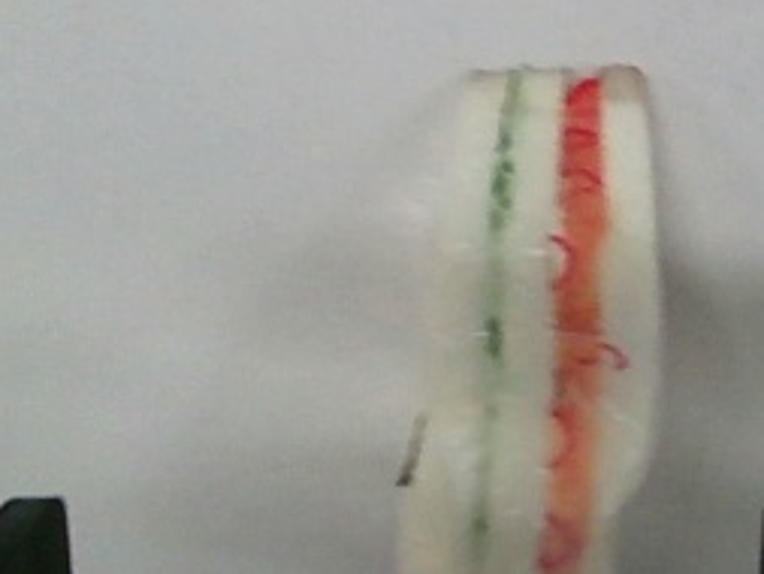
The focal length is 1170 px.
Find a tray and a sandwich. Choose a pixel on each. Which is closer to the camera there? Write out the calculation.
Tray: pixel (143, 67), depth ≈ 31.2 cm
Sandwich: pixel (539, 370), depth ≈ 26.6 cm
Comparison: 26.6 < 31.2
Answer: sandwich
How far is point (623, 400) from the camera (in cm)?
27.1
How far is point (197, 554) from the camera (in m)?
0.33
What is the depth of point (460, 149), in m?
0.28
